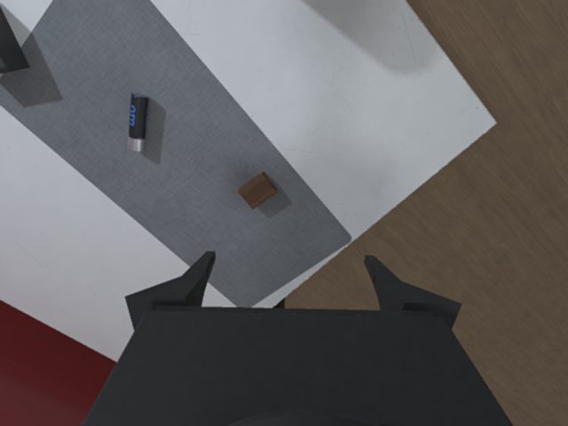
Does the camera see the block located at (257, 190) from a shorter distance than pixel (545, 280)? -> yes
Is pixel (169, 136) in front of pixel (498, 264), as seen from the camera? -> yes
I need to know: is pixel (512, 248) nearer the camera than pixel (274, 40) is? -> no
What's the range from the camera to the battery located at (138, 122) (metres)? Just the number. -> 0.340
Pixel (491, 371) and pixel (35, 1): which of them is farther from the lens? -> pixel (491, 371)
